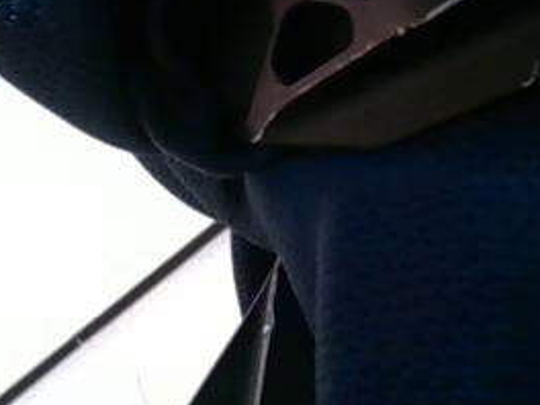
Q1. Where along the depth axis is the cloth @ x=528, y=338, counting from the camera? No need to be exact.
A1. about 7 cm

Q2. Where along the depth axis is pixel x=37, y=256, counting from the camera? No need to be exact.
A2. about 176 cm

Q3. Where along the depth axis is pixel x=35, y=215, counting from the camera? No need to be exact.
A3. about 173 cm

Q4. Where along the depth axis is pixel x=107, y=211, counting from the camera? No need to be exact.
A4. about 179 cm

Q5. Where along the depth axis is pixel x=160, y=401, counting from the camera? No need to be exact.
A5. about 141 cm

Q6. Where along the depth axis is pixel x=512, y=215, counting from the camera? No need to be exact.
A6. about 7 cm

Q7. Which has the larger depth value, pixel x=207, y=152 or pixel x=487, y=358?
A7. pixel x=207, y=152

